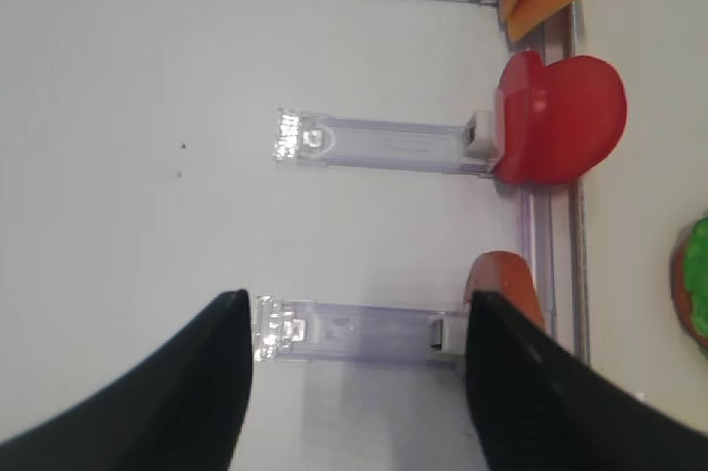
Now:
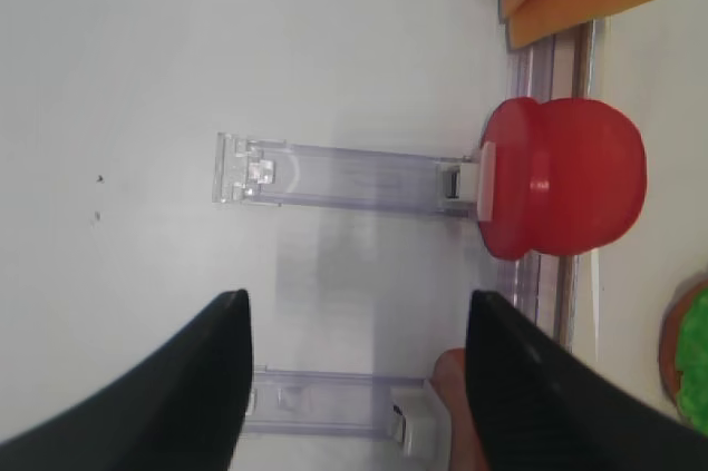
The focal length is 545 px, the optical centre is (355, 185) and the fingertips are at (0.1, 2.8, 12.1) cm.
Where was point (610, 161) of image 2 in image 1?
[597, 94]
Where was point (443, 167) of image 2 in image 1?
[462, 130]
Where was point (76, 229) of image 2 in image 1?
[161, 185]
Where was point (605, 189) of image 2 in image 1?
[594, 116]
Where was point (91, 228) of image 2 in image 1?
[176, 183]
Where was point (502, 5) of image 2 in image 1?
[500, 14]
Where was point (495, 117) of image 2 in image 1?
[504, 73]
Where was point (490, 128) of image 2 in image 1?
[500, 83]
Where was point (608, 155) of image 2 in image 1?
[594, 90]
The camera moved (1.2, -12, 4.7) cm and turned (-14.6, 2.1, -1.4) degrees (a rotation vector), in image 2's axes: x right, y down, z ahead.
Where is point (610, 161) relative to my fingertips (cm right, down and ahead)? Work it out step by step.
In image 1: (597, 94)
Lens distortion: small
Corrected for the turn = (597, 94) rotated by (14.6, -2.1, 1.4) degrees = (595, -49)
Shift in y = -49 - 161 = -210 px
Pixels from centre = -49 - 185 = -234 px
Depth = (focal length × move down - pixels from centre × move ahead) / shift = (545 × (-12) - (-234) × 4.7) / (-210) = (-6540 - (-1099.8)) / (-210) = -5440.2 / (-210) = 25.9 cm
Right of the camera = (x - centre x) × depth / focal length = (610 - 355) × 25.9 / 545 = 12.1 cm
Down from the camera = (y - centre y) × depth / focal length = (161 - 185) × 25.9 / 545 = -1.1 cm
From the fingertips = (right, down, depth) - fingertips = (12.1, -1.1, 25.9) - (0.1, 2.8, 12.1) = (12.0, -3.9, 13.8) cm
Between the fingers? no
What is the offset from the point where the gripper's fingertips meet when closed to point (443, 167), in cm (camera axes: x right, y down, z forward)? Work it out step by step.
In image 1: (462, 130)
Lens distortion: small
Corrected for the turn = (462, 130) rotated by (14.6, -2.1, 1.4) degrees = (450, -14)
Shift in y = -14 - 167 = -181 px
Pixels from centre = -14 - 185 = -199 px
Depth = (focal length × move down - pixels from centre × move ahead) / shift = (545 × (-12) - (-199) × 4.7) / (-181) = (-6540 - (-935.3)) / (-181) = -5604.7 / (-181) = 31.0 cm
Right of the camera = (x - centre x) × depth / focal length = (443 - 355) × 31.0 / 545 = 5.0 cm
Down from the camera = (y - centre y) × depth / focal length = (167 - 185) × 31.0 / 545 = -1.0 cm
From the fingertips = (right, down, depth) - fingertips = (5.0, -1.0, 31.0) - (0.1, 2.8, 12.1) = (4.9, -3.8, 18.9) cm
Between the fingers? no
